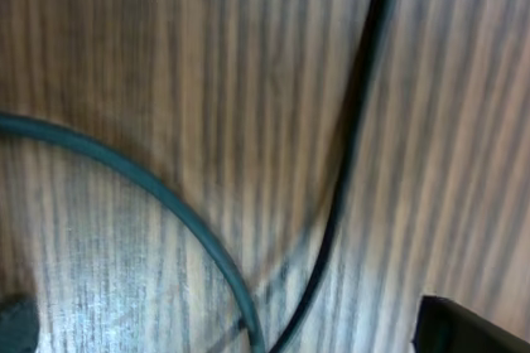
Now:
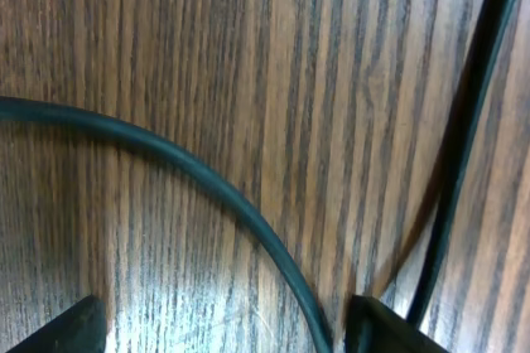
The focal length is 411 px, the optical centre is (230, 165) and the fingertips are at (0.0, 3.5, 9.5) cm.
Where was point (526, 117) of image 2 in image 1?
[407, 97]
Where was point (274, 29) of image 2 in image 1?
[185, 23]
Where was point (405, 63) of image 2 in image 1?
[306, 53]
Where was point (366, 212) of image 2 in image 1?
[279, 190]
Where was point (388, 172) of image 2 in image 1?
[296, 152]
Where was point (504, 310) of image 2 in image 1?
[395, 259]
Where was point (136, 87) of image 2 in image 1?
[50, 86]
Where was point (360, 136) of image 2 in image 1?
[270, 121]
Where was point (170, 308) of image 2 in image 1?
[102, 295]
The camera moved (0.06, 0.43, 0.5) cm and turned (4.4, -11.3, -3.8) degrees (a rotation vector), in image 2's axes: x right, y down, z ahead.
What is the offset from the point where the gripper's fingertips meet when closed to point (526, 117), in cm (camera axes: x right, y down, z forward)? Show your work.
Match in image 1: (407, 97)
Lens distortion: small
With the camera's turn undone = (407, 97) rotated by (-4.4, 11.3, 3.8) degrees = (515, 139)
Disparity in y = 139 - 117 = 22 px
Pixels from centre = 139 - 165 = -26 px
Depth = (focal length * move down - pixels from centre * move ahead) / disparity = (411 * 0.43 - (-26) * 0.5) / 22 = (176.73 - (-13)) / 22 = 189.73 / 22 = 8.6 cm
Right of the camera = (x - centre x) * depth / focal length = (526 - 230) * 8.6 / 411 = 6.2 cm
Down from the camera = (y - centre y) * depth / focal length = (117 - 165) * 8.6 / 411 = -1.0 cm
From the fingertips = (right, down, depth) - fingertips = (6.2, -1.0, 8.6) - (0.0, 3.5, 9.5) = (6.2, -4.5, -0.9) cm
Would closing now pinch that exact spot? no
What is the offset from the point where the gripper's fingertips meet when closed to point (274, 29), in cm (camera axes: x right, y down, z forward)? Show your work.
Match in image 1: (185, 23)
Lens distortion: small
With the camera's turn undone = (185, 23) rotated by (-4.4, 11.3, 3.8) degrees = (275, 58)
Disparity in y = 58 - 29 = 29 px
Pixels from centre = 58 - 165 = -107 px
Depth = (focal length * move down - pixels from centre * move ahead) / disparity = (411 * 0.43 - (-107) * 0.5) / 29 = (176.73 - (-53.5)) / 29 = 230.23 / 29 = 7.9 cm
Right of the camera = (x - centre x) * depth / focal length = (274 - 230) * 7.9 / 411 = 0.8 cm
Down from the camera = (y - centre y) * depth / focal length = (29 - 165) * 7.9 / 411 = -2.6 cm
From the fingertips = (right, down, depth) - fingertips = (0.8, -2.6, 7.9) - (0.0, 3.5, 9.5) = (0.8, -6.1, -1.6) cm
Would closing now pinch that exact spot? no
